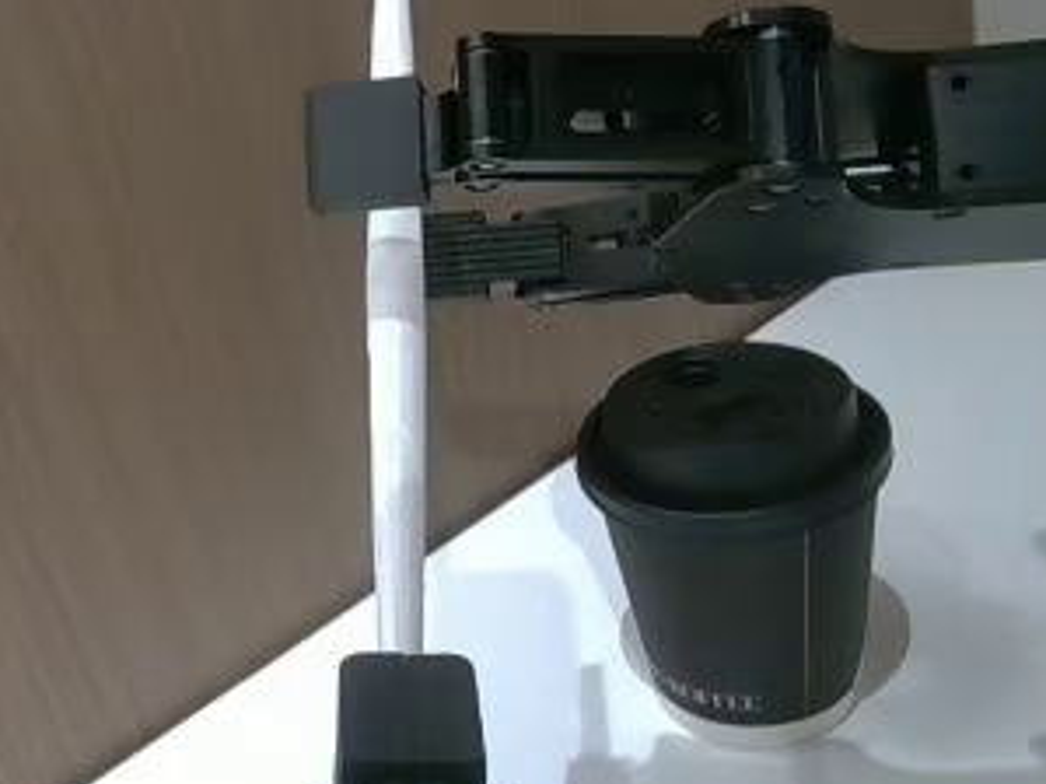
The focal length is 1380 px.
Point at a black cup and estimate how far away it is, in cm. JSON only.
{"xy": [732, 460], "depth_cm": 37.4}
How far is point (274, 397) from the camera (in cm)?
49.7
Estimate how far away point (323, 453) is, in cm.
51.7
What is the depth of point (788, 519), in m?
0.368
